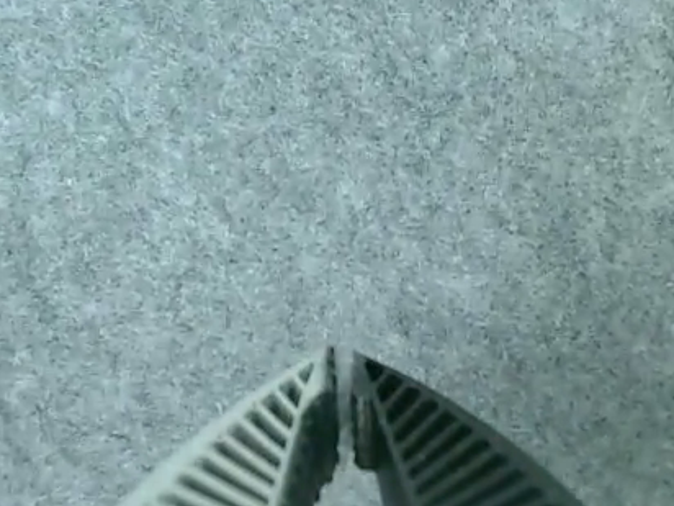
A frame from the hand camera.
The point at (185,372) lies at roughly 24.0 centimeters from the camera.
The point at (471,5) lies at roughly 24.7 centimeters from the camera.
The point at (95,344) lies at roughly 23.9 centimeters from the camera.
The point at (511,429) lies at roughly 24.5 centimeters from the camera.
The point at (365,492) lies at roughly 24.2 centimeters from the camera.
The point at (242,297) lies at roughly 24.1 centimeters from the camera.
